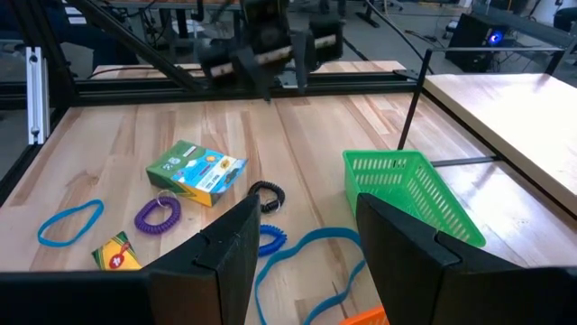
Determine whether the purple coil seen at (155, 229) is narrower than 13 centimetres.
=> Yes
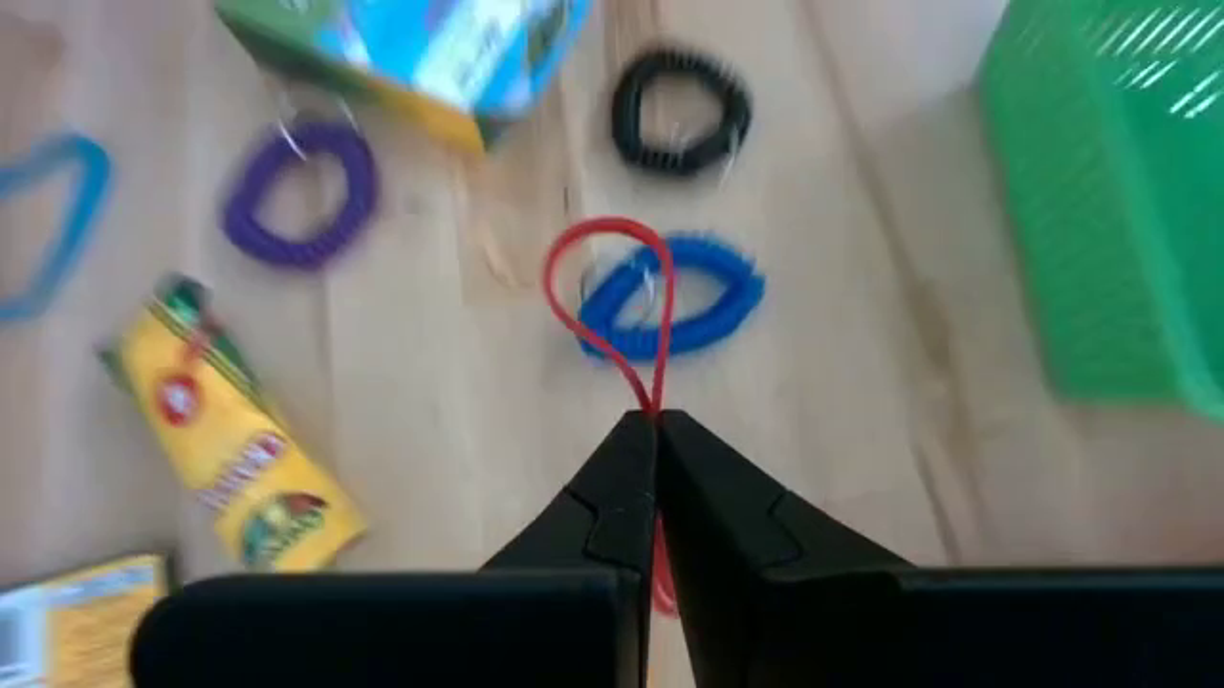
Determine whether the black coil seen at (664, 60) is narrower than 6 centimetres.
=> Yes
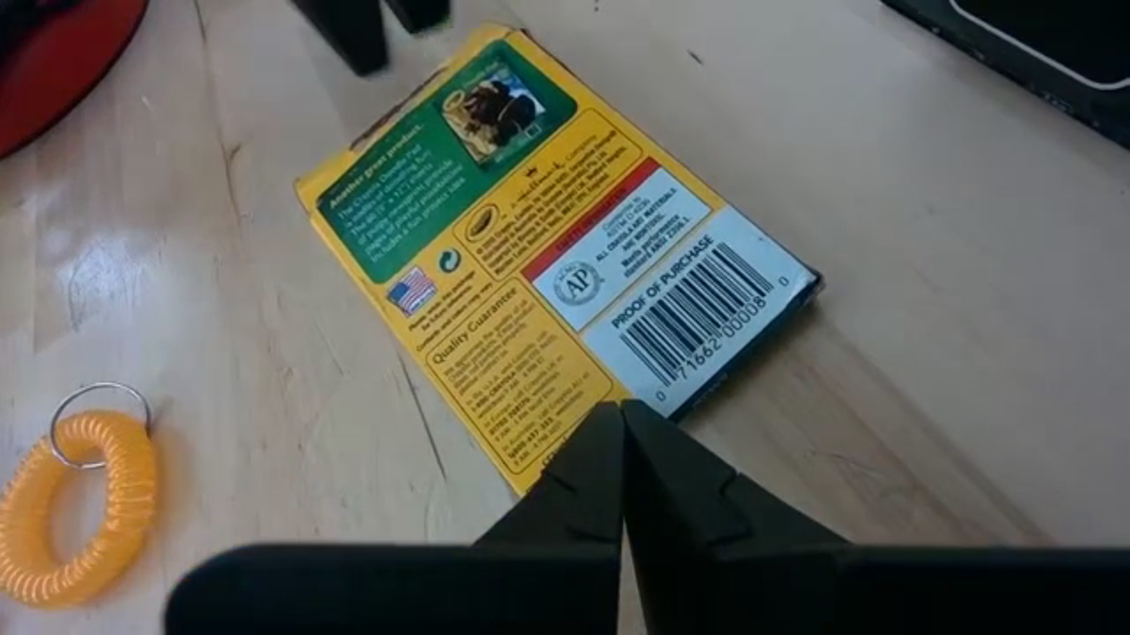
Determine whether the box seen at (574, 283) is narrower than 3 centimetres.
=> No
